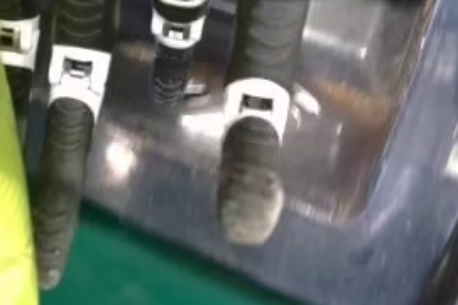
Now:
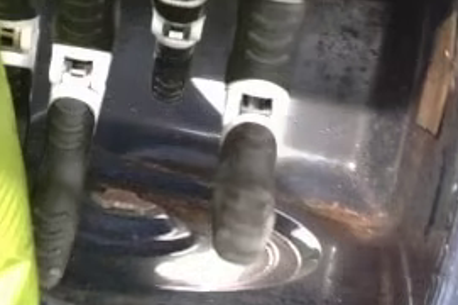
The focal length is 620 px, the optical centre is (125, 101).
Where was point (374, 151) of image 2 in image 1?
[385, 40]
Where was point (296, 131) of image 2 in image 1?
[315, 13]
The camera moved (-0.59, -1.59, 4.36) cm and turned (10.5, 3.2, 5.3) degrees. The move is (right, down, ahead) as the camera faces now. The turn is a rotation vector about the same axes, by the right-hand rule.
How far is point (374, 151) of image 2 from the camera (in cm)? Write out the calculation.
Same point in image 1: (385, 40)
Lens distortion: too large to triangulate
Estimated depth ~ 43.0 cm
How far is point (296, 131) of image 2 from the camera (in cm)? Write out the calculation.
Same point in image 1: (315, 13)
Lens distortion: too large to triangulate
Estimated depth ~ 46.3 cm
